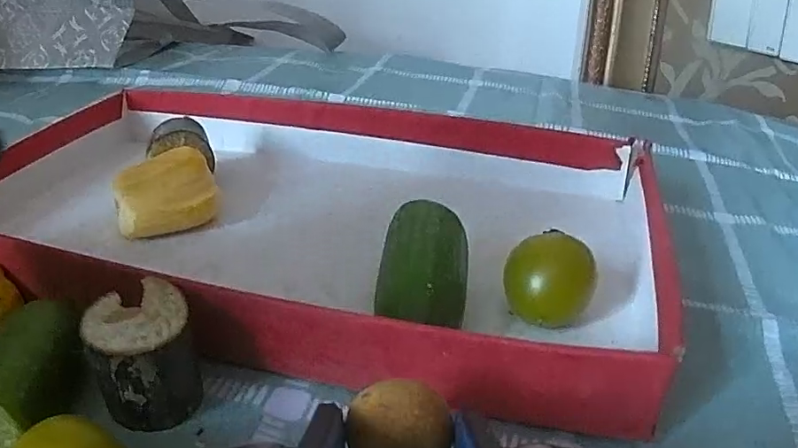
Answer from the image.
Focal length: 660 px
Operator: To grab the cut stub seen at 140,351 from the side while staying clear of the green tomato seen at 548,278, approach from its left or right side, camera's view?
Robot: Left
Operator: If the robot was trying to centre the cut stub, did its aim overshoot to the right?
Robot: Yes
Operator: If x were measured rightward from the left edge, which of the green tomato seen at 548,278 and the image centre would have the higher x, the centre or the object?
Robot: The object
